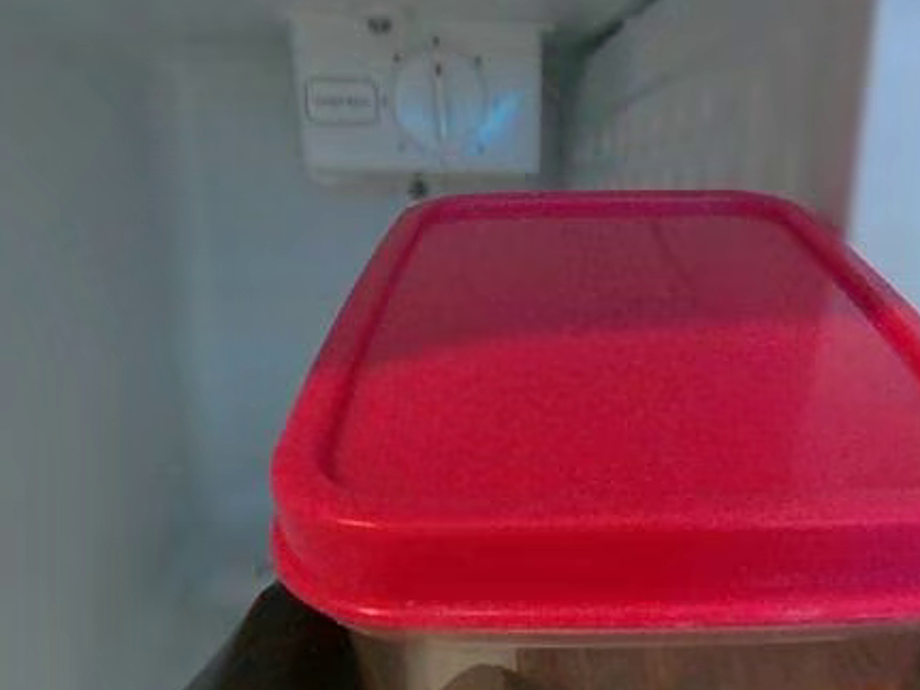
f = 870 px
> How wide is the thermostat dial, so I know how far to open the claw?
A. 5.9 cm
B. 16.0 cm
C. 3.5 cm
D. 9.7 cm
C.
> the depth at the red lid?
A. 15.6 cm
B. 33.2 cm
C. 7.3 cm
C.
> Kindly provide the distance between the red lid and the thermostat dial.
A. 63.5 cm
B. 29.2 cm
B.
